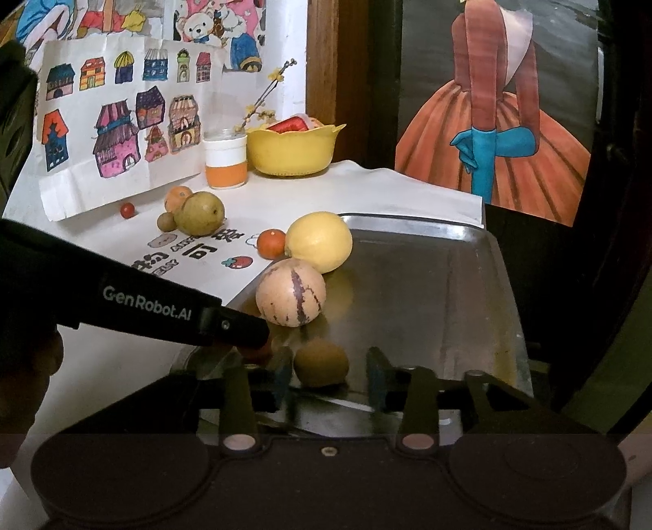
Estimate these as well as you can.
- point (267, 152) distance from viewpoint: 0.522 metres
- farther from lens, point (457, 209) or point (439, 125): Point (439, 125)
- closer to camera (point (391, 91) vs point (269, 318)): Point (269, 318)
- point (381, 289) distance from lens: 0.250 metres
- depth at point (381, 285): 0.255 metres
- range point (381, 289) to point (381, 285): 0.006 metres
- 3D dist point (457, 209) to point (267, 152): 0.351 metres
